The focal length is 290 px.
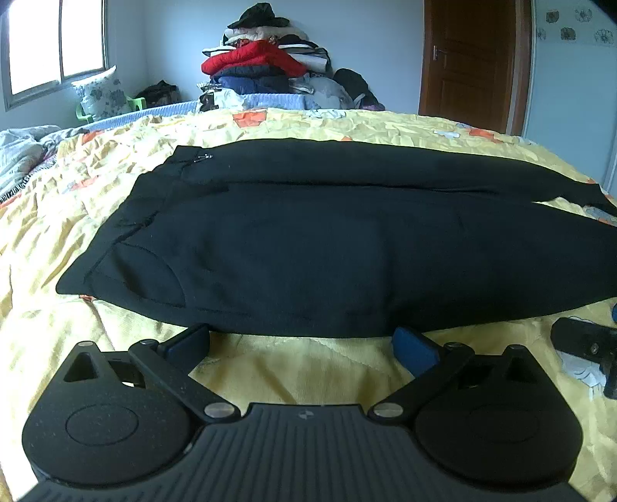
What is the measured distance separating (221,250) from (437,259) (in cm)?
14.4

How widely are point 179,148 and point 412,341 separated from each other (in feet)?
1.318

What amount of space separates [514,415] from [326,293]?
4.66 inches

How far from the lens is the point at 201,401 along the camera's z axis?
0.205 feet

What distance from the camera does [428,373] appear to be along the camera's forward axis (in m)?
0.076

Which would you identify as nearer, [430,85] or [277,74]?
[277,74]

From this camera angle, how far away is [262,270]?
0.172 metres

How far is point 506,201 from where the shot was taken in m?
0.233

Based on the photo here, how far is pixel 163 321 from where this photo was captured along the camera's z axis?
0.140m

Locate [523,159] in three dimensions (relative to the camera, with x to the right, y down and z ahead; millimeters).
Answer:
(428, -198, 422)

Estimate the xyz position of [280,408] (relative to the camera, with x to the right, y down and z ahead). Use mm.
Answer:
(-6, 35, 61)

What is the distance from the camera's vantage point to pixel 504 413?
0.050 metres

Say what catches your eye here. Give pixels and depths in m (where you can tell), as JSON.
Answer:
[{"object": "rumpled blanket", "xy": [23, 154]}, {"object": "yellow bedspread", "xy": [300, 370], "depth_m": 0.127}]

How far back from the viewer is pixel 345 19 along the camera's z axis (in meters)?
1.695

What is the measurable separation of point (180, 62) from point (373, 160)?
2747 millimetres

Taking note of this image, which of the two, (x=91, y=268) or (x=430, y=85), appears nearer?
(x=91, y=268)

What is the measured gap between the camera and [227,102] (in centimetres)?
84.0

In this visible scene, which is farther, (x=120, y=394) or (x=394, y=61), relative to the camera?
(x=394, y=61)
